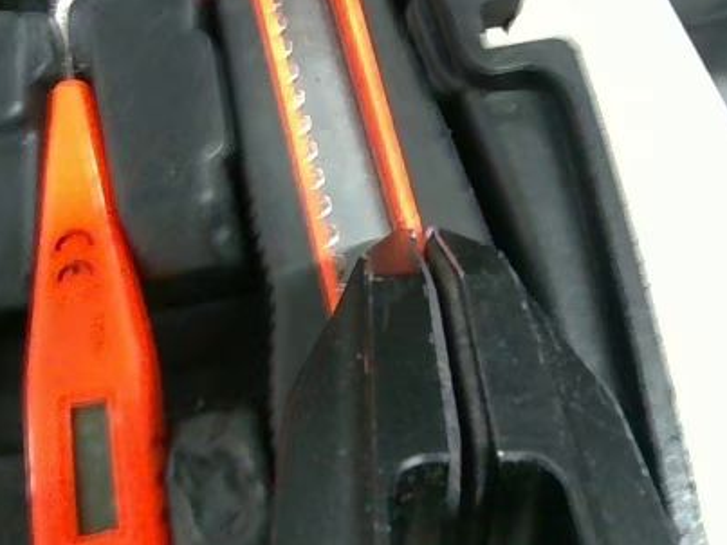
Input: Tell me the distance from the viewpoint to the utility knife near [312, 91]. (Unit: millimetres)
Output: 111 mm
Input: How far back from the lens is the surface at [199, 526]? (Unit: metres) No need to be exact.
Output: 0.09 m
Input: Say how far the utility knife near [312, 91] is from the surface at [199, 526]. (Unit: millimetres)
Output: 65 mm
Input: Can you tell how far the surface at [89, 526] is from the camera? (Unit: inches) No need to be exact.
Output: 4 in
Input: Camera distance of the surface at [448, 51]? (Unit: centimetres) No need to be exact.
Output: 11 cm
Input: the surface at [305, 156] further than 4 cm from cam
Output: yes
